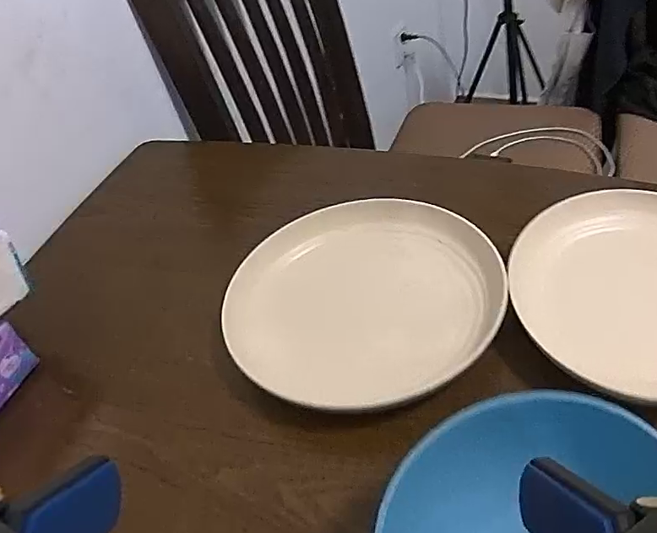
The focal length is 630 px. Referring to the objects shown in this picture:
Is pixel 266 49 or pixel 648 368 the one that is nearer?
pixel 648 368

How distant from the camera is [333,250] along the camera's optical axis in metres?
0.490

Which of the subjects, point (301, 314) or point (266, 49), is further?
point (266, 49)

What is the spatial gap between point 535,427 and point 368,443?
4.52 inches

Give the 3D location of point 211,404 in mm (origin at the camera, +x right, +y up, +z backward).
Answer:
(-80, -93, -416)

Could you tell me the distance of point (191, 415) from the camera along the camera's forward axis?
0.412 meters

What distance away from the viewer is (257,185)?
0.600 meters

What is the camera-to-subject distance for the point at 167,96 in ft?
2.526

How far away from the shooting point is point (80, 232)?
0.612 m

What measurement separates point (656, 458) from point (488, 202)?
297mm

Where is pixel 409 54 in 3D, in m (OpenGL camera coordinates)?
(0.199, 0.530, -1.495)

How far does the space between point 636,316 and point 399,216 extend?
0.198 m

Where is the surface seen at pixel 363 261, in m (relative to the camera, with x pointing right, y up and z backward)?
(0.026, 0.004, -0.477)

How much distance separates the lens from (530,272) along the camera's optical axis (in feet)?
1.387

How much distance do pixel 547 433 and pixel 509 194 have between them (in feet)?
0.901

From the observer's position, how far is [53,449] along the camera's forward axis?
410 millimetres

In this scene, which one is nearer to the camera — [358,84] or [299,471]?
[299,471]

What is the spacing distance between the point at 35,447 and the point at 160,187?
311 millimetres

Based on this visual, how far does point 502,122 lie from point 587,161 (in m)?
0.200

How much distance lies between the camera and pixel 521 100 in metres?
1.617

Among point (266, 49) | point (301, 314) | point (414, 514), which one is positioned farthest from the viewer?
point (266, 49)

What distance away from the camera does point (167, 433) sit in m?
0.404

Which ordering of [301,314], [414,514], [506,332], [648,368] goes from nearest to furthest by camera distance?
[414,514], [648,368], [506,332], [301,314]
